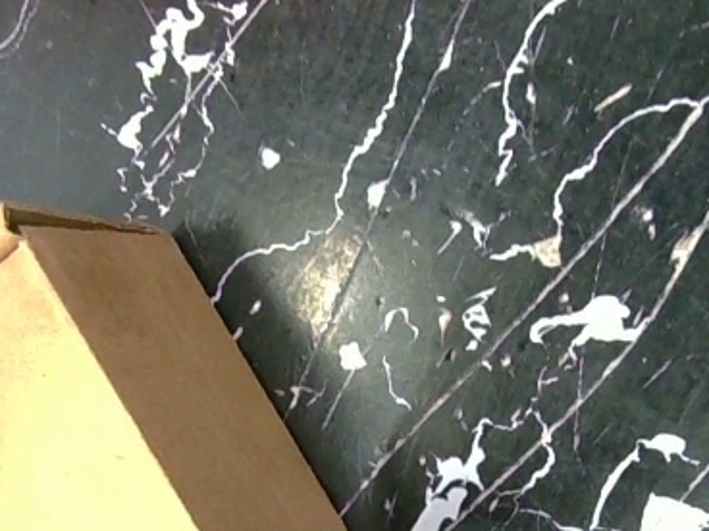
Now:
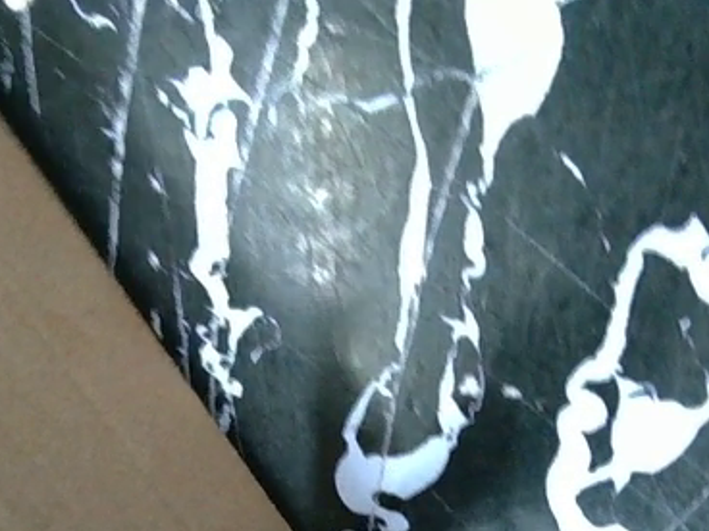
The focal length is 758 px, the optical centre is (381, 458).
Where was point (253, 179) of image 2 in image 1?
out of view
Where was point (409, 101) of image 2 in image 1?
out of view
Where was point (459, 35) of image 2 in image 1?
[636, 516]
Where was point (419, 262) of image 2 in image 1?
out of view
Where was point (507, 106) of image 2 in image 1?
out of view
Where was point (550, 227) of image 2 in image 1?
out of view
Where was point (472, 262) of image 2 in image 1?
out of view
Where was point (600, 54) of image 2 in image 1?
out of view
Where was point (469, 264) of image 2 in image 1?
out of view
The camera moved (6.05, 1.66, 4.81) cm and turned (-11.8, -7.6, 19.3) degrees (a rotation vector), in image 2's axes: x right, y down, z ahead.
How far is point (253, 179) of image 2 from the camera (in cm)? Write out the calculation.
Same point in image 1: out of view, so can't triangulate
Depth by eye ≈ 12.3 cm
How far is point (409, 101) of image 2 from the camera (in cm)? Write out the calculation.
Same point in image 1: out of view, so can't triangulate
Depth by eye ≈ 11.0 cm
